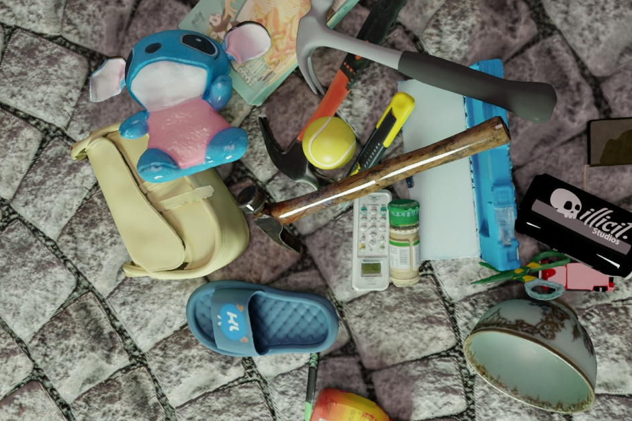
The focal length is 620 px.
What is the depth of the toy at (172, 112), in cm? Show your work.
Edges: (260, 25), (142, 179)
True span parallel to the image plane ≈ 23.2 cm
Apparent span = √((260 − 142)² + (179 − 25)²) = 194 px
Distance = focal length × true span / apparent span = 620 × 23.2 / 194 = 74.1 cm
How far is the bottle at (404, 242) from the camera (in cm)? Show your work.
Edges: (403, 199), (405, 287)
True span parallel to the image plane ≈ 11.3 cm
Apparent span = √((405 − 403)² + (287 − 199)²) = 88 px
Distance = focal length × true span / apparent span = 620 × 11.3 / 88 = 79.6 cm
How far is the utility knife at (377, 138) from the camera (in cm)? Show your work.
Edges: (405, 92), (355, 174)
True span parallel to the image plane ≈ 12.3 cm
Apparent span = √((405 − 355)² + (174 − 92)²) = 96 px
Distance = focal length × true span / apparent span = 620 × 12.3 / 96 = 79.4 cm
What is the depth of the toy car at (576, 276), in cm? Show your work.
Edges: (539, 275), (613, 279)
True span parallel to the image plane ≈ 9.4 cm
Apparent span = √((613 − 539)² + (279 − 275)²) = 74 px
Distance = focal length × true span / apparent span = 620 × 9.4 / 74 = 78.8 cm
